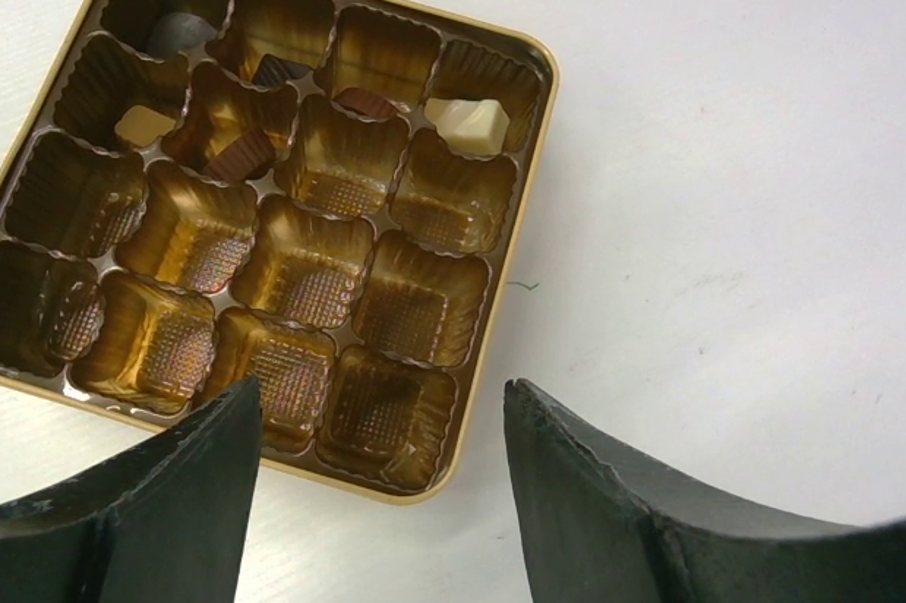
Is the small shiny dimpled tray at (233, 79) closer to the right or left edge of the photo? Left
After spinning the image half a turn, is the small shiny dimpled tray at (233, 79) on the left-hand side? No
